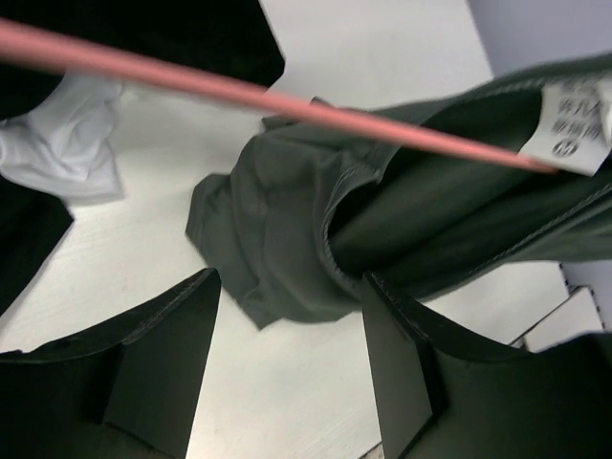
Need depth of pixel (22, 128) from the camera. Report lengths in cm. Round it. 28 cm, roughly.
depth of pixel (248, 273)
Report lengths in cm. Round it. Looks like 34 cm.
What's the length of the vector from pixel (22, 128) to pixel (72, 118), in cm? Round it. The distance is about 3 cm.
